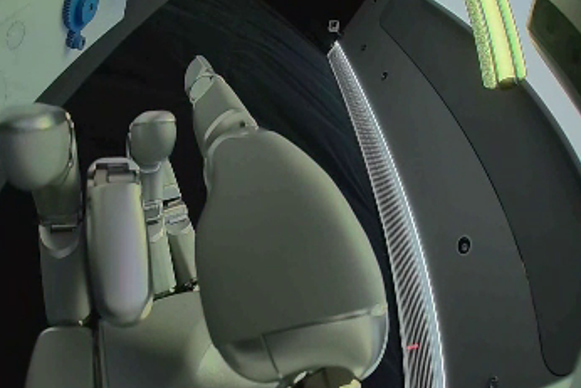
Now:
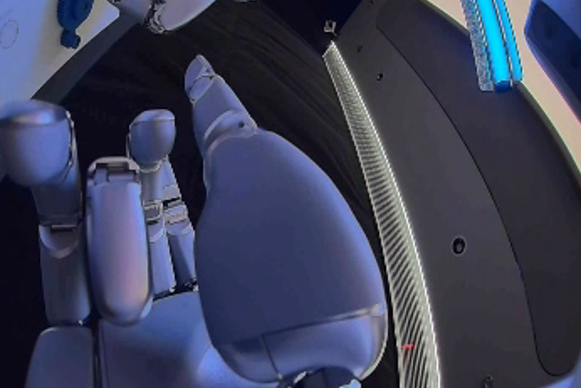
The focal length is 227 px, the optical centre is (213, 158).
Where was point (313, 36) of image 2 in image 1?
[317, 35]
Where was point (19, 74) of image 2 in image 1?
[25, 75]
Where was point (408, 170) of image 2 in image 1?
[413, 169]
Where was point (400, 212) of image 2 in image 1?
[405, 211]
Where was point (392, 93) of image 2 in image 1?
[396, 92]
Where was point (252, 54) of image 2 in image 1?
[256, 54]
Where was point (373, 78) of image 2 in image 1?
[377, 77]
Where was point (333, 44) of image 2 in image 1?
[337, 43]
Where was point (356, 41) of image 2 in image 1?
[360, 40]
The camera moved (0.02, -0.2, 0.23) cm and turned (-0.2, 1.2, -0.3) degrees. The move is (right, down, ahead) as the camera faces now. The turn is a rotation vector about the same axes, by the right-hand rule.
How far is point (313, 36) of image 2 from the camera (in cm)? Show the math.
Match in image 1: (317, 35)
Lens distortion: too large to triangulate
Estimated depth ≈ 259.0 cm
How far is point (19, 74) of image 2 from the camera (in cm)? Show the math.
Match in image 1: (25, 75)
Lens distortion: too large to triangulate
Estimated depth ≈ 18.3 cm
